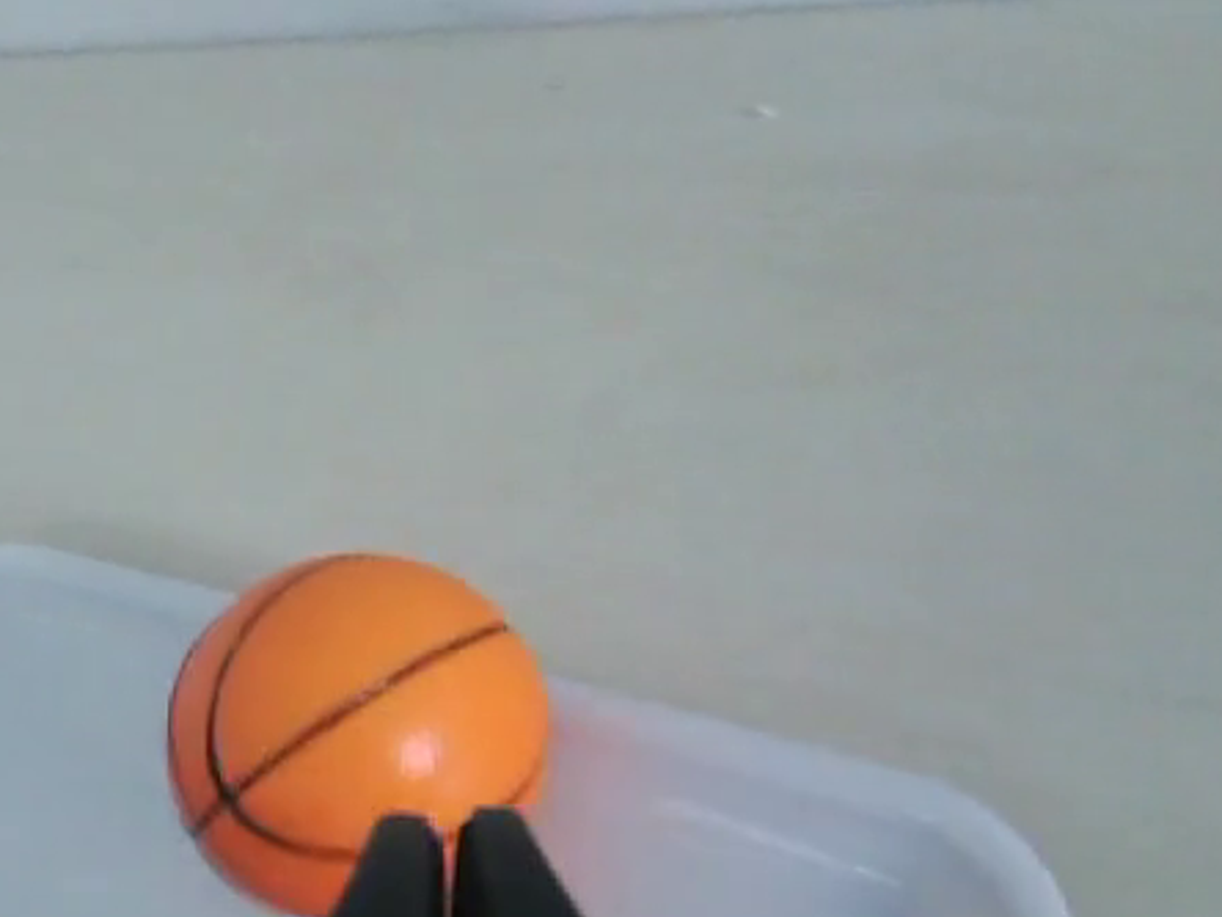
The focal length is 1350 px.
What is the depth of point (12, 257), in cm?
42.6
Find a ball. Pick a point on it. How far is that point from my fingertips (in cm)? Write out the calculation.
Where the fingertips would meet: at (449, 912), depth ≈ 12.0 cm
Ball: at (364, 689), depth ≈ 18.5 cm
Forward = object depth - fingertip depth = 18.5 - 12.0 = 6.5 cm
Right of the fingertips ≈ -1.2 cm
Down from the fingertips ≈ -1.3 cm
Distance = sqrt(forward^2 + right^2 + down^2) = sqrt(6.5^2 + (-1.2)^2 + (-1.3)^2) = 6.7 cm
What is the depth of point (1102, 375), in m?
0.239
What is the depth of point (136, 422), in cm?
34.7
